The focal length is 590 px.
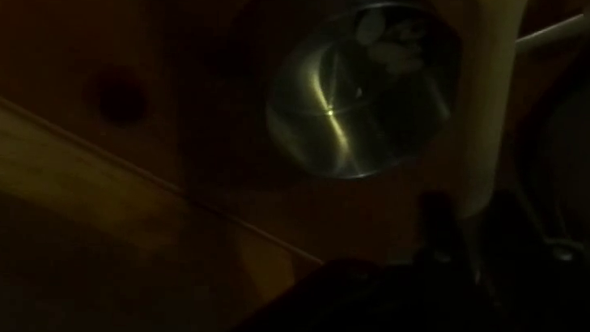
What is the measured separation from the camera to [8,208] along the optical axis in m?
0.259

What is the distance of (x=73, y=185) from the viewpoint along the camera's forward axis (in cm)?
28.1

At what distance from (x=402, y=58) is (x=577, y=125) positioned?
0.104 metres

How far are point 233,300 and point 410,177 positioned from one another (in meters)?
0.116

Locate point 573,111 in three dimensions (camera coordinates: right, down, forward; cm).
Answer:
(13.9, -2.7, 28.3)

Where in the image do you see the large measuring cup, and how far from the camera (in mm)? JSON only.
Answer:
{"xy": [334, 138], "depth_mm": 250}

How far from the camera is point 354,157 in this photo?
24.9 cm

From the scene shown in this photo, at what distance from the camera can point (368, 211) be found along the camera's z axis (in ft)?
1.122

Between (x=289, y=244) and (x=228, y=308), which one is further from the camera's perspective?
(x=289, y=244)

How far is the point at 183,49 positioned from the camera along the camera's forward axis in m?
0.249

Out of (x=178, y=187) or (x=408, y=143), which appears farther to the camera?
(x=178, y=187)

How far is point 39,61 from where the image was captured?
0.803 feet

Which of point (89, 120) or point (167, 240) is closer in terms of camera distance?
point (89, 120)

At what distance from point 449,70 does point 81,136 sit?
164 mm

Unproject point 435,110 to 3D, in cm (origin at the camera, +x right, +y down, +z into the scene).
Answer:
(5.8, -2.3, 24.0)

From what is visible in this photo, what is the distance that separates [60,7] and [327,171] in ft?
0.386

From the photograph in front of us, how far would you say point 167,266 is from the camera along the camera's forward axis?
30.2 centimetres

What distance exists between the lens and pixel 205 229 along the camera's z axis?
1.061 feet
